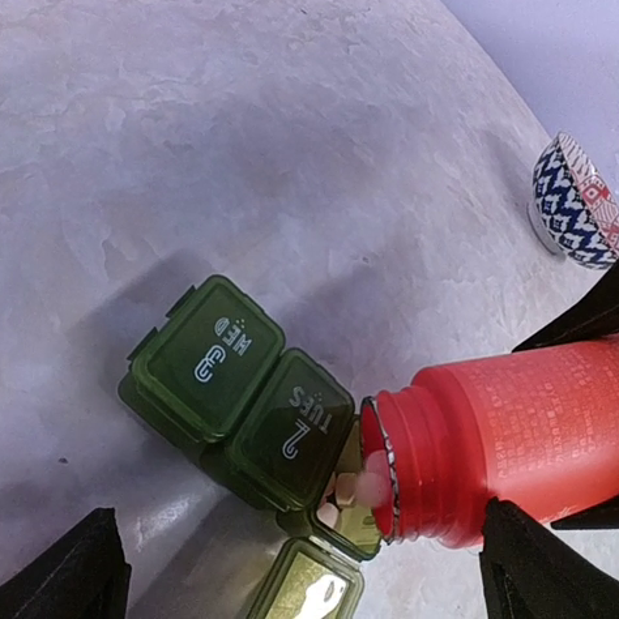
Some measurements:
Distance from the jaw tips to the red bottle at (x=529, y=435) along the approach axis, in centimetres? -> Something like 1.0 cm.
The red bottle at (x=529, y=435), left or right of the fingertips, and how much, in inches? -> Roughly 2.1 in to the right.
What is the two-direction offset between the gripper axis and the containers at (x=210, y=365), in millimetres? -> Shift 22 mm to the left and 25 mm up.
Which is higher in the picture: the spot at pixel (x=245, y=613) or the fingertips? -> In the picture, the fingertips appear higher than the spot at pixel (x=245, y=613).
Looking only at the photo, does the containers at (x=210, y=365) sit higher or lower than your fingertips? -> In the photo, the containers at (x=210, y=365) appears higher than the fingertips.
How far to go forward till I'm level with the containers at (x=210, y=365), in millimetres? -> 32 mm more.
